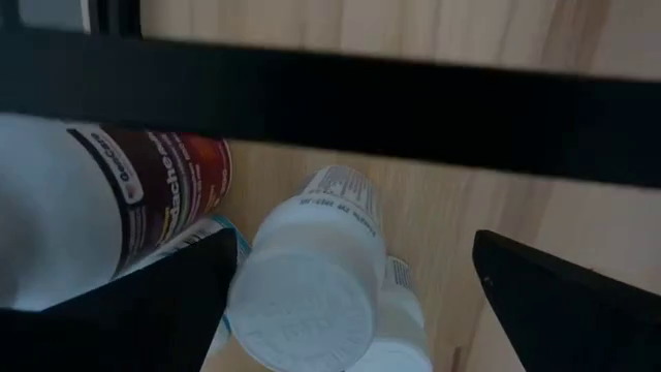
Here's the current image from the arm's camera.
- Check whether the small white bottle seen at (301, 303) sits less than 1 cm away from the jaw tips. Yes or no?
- no
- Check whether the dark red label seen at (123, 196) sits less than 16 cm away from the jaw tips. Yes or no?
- yes
